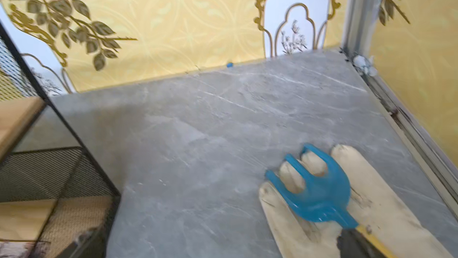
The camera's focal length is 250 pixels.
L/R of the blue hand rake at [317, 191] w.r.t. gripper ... Right.
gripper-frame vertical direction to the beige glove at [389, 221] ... Down.
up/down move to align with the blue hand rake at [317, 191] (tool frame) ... Down by 0.11 m.
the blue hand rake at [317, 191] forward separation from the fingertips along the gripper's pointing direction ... 0.13 m.
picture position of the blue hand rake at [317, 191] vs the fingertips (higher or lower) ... Higher.
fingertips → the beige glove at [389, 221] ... 0.23 m.
